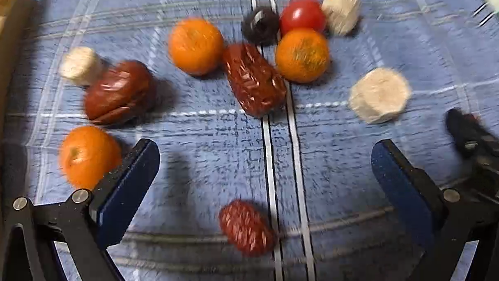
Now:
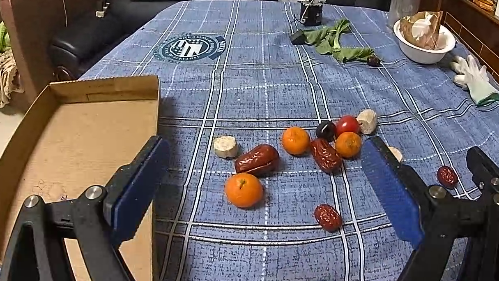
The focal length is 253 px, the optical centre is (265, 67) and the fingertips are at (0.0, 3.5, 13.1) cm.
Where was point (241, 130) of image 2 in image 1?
[117, 31]
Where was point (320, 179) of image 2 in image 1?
[240, 131]
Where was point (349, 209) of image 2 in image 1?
[297, 202]
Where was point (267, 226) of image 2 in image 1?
[135, 232]
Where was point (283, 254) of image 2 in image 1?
out of view
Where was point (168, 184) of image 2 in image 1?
[9, 142]
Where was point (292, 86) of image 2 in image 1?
out of view
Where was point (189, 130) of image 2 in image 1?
[50, 42]
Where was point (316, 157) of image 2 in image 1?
[233, 85]
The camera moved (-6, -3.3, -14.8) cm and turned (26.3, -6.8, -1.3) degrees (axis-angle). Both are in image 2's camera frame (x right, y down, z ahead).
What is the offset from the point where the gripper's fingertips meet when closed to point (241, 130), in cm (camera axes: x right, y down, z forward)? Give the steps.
Same point in image 1: (117, 31)
Lens distortion: too large to triangulate
Depth by eye ≈ 32.0 cm
Right of the camera ≈ -3.2 cm
Down from the camera ≈ 8.2 cm
From the fingertips = (right, down, depth) - fingertips = (-3.2, 8.2, 32.0) - (0.0, 3.5, 13.1) = (-3.2, 4.7, 18.9) cm
Between the fingers? no
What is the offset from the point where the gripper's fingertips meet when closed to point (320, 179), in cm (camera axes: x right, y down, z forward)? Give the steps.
Same point in image 1: (240, 131)
Lens distortion: too large to triangulate
Depth by eye ≈ 25.2 cm
Right of the camera ≈ 5.9 cm
Down from the camera ≈ 12.2 cm
From the fingertips = (right, down, depth) - fingertips = (5.9, 12.2, 25.2) - (0.0, 3.5, 13.1) = (5.9, 8.7, 12.1) cm
Between the fingers? no
